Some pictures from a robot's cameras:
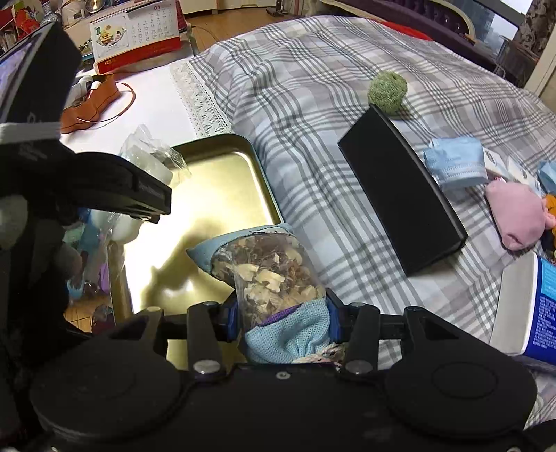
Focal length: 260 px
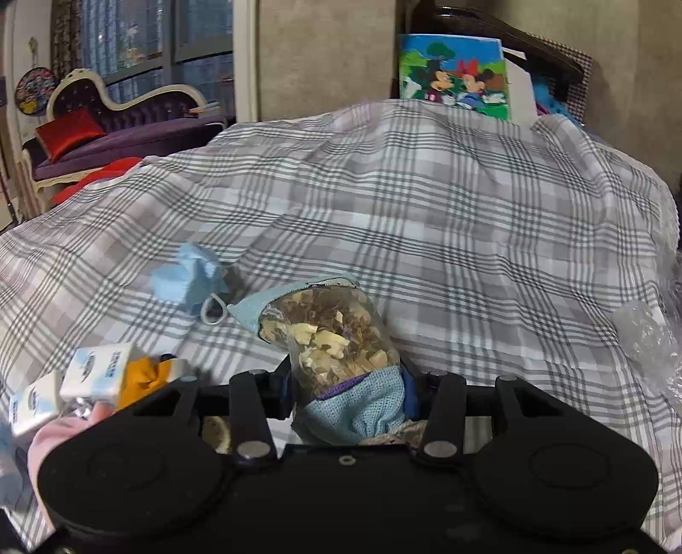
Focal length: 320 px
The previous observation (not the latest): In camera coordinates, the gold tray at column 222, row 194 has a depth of thirty-one centimetres.
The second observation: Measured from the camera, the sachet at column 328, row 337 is twelve centimetres away.
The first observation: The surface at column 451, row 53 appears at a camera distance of forty-nine centimetres.
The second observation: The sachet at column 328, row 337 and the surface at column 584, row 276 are thirty-nine centimetres apart.
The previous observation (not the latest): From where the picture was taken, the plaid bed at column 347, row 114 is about thirty-one centimetres away.
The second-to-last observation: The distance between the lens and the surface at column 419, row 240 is nineteen centimetres.
